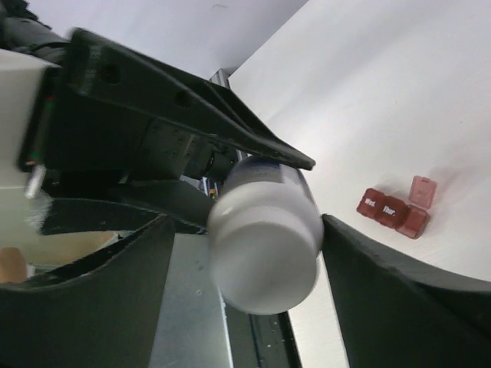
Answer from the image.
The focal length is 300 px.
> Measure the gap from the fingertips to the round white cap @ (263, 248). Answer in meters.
About 0.045 meters from the round white cap @ (263, 248).
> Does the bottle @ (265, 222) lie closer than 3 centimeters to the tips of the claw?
no
